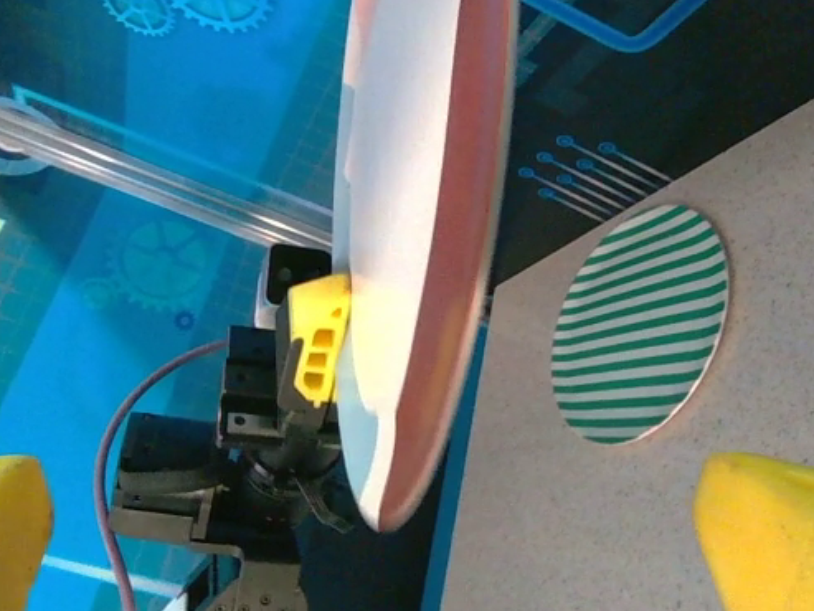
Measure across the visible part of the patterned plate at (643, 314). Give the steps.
Physical size: about 25.1 cm
Edge pixels: (591, 440), (688, 208)
Apparent size = sqrt((688 - 591)^2 + (440 - 208)^2) = 251 px
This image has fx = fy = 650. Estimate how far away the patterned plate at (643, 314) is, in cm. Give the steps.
Distance = focal length * physical size / apparent size = 650 * 25.1 / 251 = 65.0 cm
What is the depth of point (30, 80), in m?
0.83
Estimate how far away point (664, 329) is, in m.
0.61
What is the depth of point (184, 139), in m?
0.86
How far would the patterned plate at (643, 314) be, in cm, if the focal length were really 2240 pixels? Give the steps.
Distance = focal length * physical size / apparent size = 2240 * 25.1 / 251 = 224.0 cm
